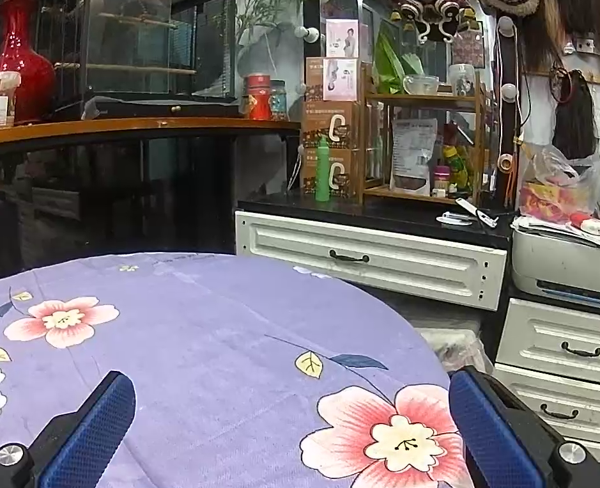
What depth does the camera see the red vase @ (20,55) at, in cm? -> 76.9 centimeters.
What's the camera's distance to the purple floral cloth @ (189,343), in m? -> Looks like 0.426 meters.
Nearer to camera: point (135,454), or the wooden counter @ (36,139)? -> Point (135,454) is closer.
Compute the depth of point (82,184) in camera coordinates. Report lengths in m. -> The depth is 1.838 meters.
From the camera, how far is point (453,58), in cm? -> Roughly 106.4 centimeters.
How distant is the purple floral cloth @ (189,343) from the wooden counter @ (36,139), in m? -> Around 0.571 meters.
